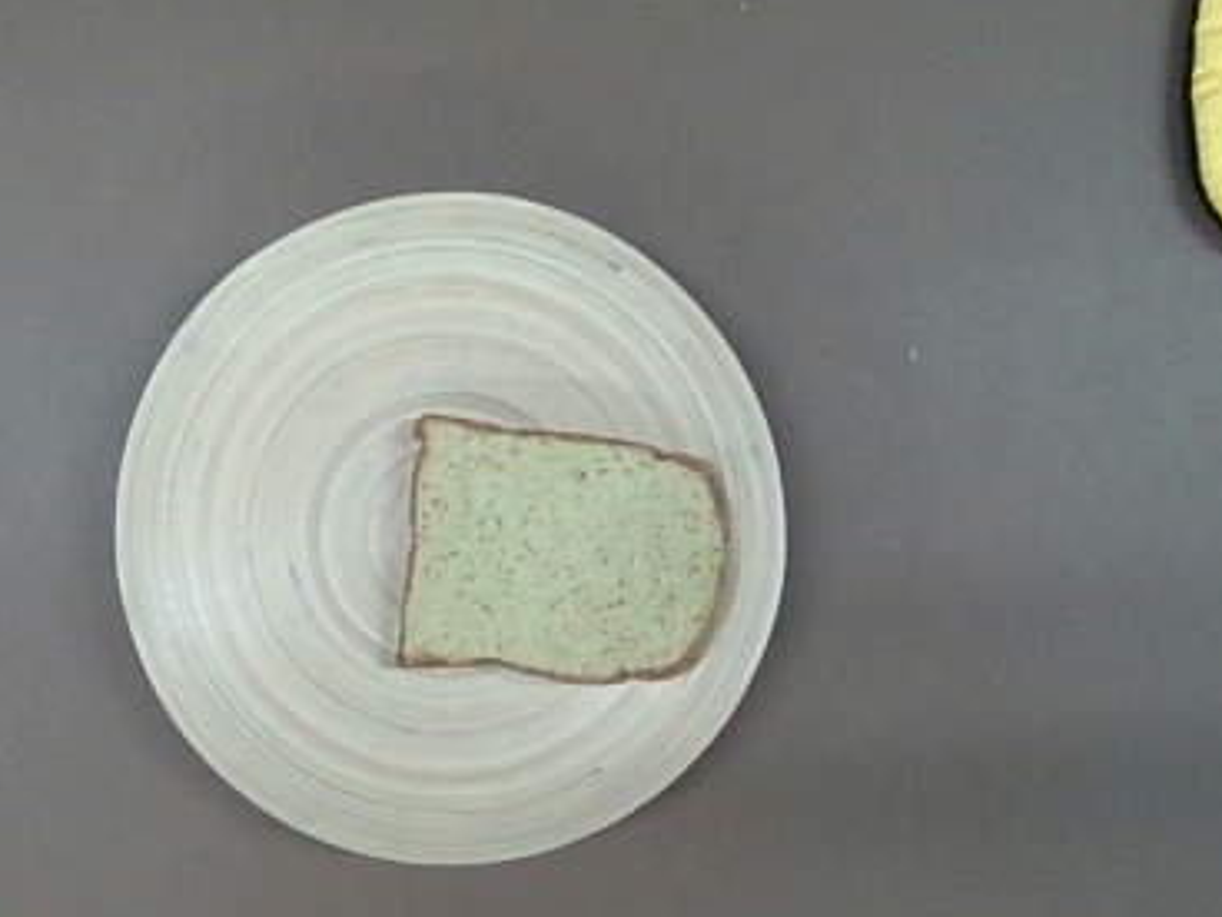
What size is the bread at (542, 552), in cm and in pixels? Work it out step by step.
Real span: about 14.1 cm
Edges: (412, 540), (722, 570)
Apparent span = sqrt((722 - 412)^2 + (570 - 540)^2) = 311 px
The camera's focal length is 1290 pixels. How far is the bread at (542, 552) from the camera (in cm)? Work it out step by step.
Depth = focal length * real span / apparent span = 1290 * 14.1 / 311 = 58.5 cm
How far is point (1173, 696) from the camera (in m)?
0.612
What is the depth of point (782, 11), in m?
0.595
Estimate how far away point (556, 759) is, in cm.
59.9
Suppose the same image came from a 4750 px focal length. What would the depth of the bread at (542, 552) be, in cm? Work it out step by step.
Depth = focal length * real span / apparent span = 4750 * 14.1 / 311 = 215.4 cm
